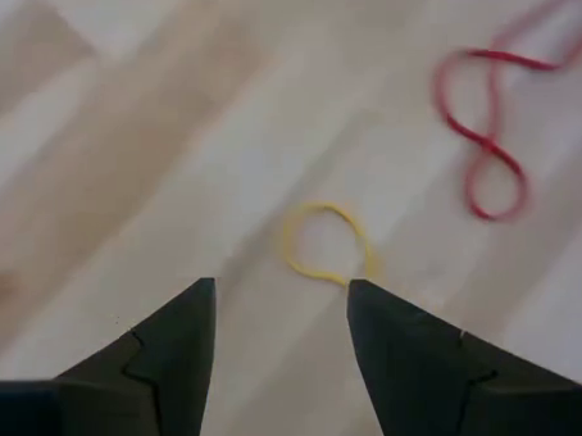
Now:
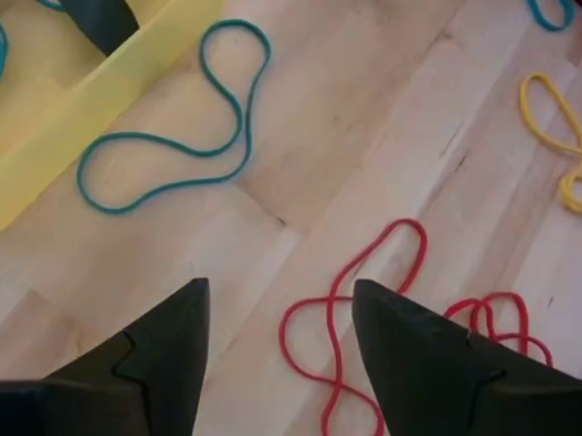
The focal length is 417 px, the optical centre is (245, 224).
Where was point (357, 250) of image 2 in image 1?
[530, 11]
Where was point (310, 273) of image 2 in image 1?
[478, 26]
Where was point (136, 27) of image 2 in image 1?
out of view
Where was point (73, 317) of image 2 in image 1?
[238, 23]
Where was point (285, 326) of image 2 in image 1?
[444, 76]
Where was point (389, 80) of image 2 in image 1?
out of view
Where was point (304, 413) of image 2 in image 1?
[451, 169]
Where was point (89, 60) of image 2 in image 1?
out of view
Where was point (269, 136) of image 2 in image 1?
out of view
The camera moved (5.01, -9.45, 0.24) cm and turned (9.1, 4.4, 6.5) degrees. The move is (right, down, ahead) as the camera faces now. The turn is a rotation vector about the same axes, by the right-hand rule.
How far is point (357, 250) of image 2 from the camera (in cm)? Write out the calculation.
In image 1: (530, 11)
Lens distortion: small
Without the rotation = (530, 11) rotated by (-9.1, -4.4, -6.5) degrees = (449, 71)
Parallax in y = 71 - 250 = -179 px
Pixels from centre = 71 - 224 = -153 px
Depth = (focal length · move down - pixels from centre · move ahead) / parallax = (417 · (-9.45) - (-153) · 0.24) / (-179) = (-3940.65 - (-36.72)) / (-179) = -3903.93 / (-179) = 21.8 cm
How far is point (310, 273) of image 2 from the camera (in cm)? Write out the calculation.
In image 1: (478, 26)
Lens distortion: small
Without the rotation = (478, 26) rotated by (-9.1, -4.4, -6.5) degrees = (407, 87)
Parallax in y = 87 - 273 = -186 px
Pixels from centre = 87 - 224 = -137 px
Depth = (focal length · move down - pixels from centre · move ahead) / parallax = (417 · (-9.45) - (-137) · 0.24) / (-186) = (-3940.65 - (-32.88)) / (-186) = -3907.77 / (-186) = 21.0 cm
